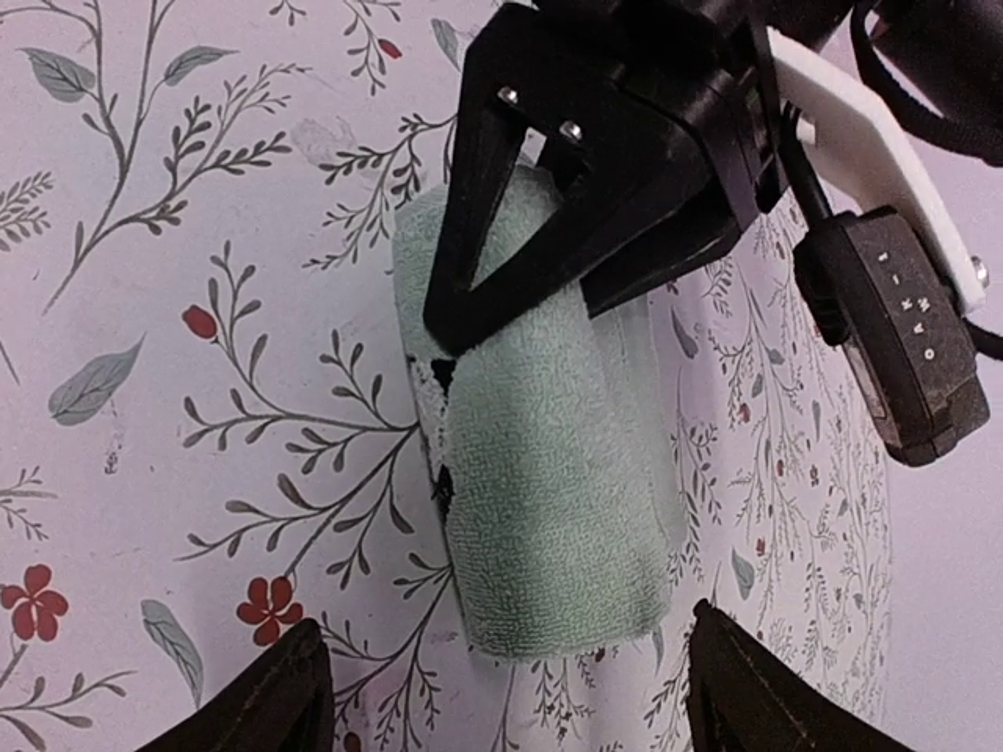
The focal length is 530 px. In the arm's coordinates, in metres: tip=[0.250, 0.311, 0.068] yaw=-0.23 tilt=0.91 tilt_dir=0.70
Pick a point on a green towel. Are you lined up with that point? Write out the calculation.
Green towel: at (541, 423)
Going straight down, the gripper lands at: (380, 601)
Gap right in the picture ≈ 0.018 m
Gap up in the picture ≈ 0.046 m
Picture right, in the arm's axes = (cos(yaw), sin(yaw)) = (cos(-0.23), sin(-0.23)) = (0.974, -0.228)
Picture up, in the arm's axes = (-sin(yaw), cos(yaw)) = (0.228, 0.974)
Move = gap right × picture right + gap up × picture up = 0.018 × (0.974, -0.228) + 0.046 × (0.228, 0.974) = (0.028, 0.041) m
New position = tip + move = (0.250, 0.311) + (0.028, 0.041) = (0.278, 0.352) m
Distance to move = √(0.028² + 0.041²) = 0.050 m
Lined up (within 0.02 m)? 0.050 ≥ 0.02, so no
